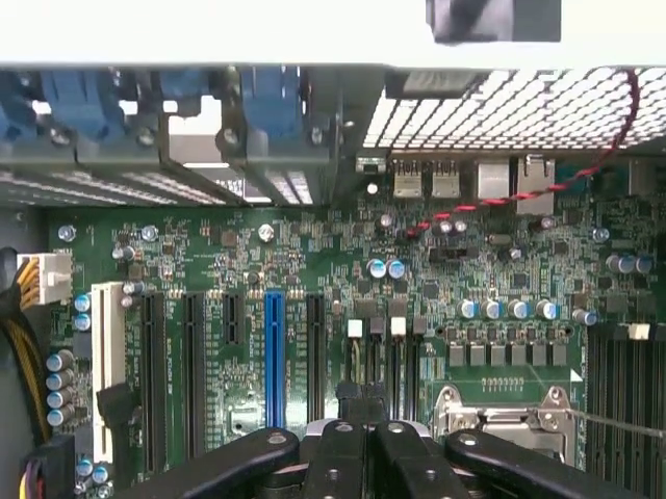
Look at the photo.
camera depth of the processor socket located at (x=500, y=416) = 205 millimetres.
estimated 3D distance, the green motherboard located at (x=312, y=271) to the processor socket located at (x=500, y=416) = 119 millimetres.
distance the point at (x=428, y=181) to the point at (x=37, y=306) = 197 millimetres.
